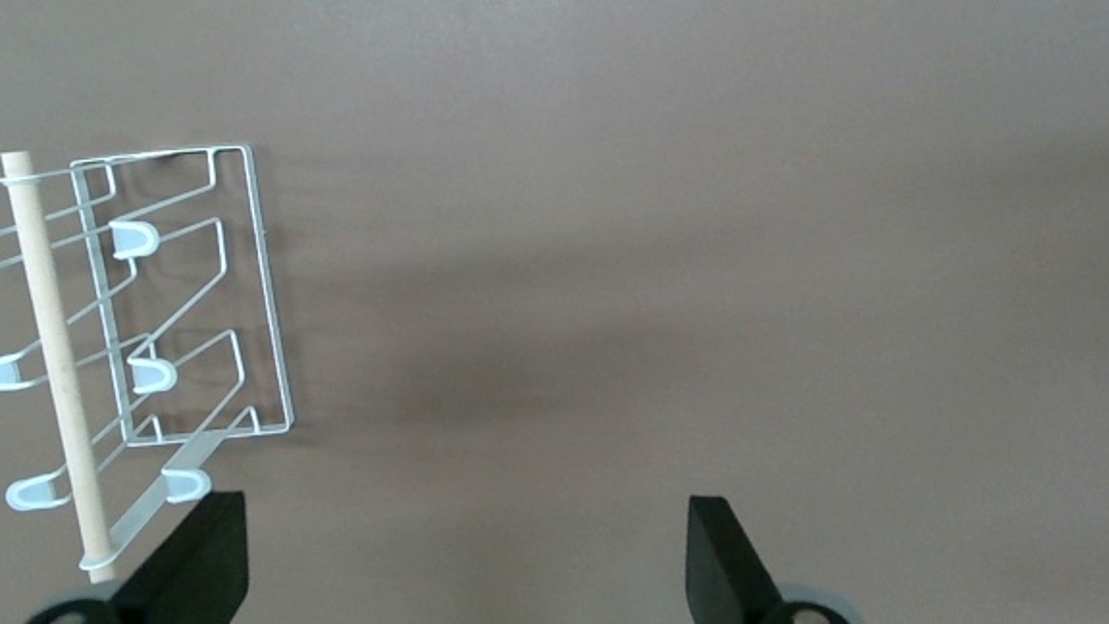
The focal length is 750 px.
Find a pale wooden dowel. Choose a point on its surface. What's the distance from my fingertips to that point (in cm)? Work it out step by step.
Where the fingertips would meet: pixel (471, 506), depth ~ 16.4 cm
Pale wooden dowel: pixel (18, 166), depth ~ 38.7 cm
Ahead = object depth - fingertip depth = 38.7 - 16.4 = 22.3 cm
Right of the fingertips ~ -25.1 cm
Down from the fingertips ~ -9.2 cm
Straight-line distance = sqrt(ahead**2 + right**2 + down**2) = sqrt(22.3**2 + (-25.1)**2 + (-9.2)**2) = 34.8 cm
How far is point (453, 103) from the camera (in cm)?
55.3
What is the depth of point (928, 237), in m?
0.577
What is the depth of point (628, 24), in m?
0.544
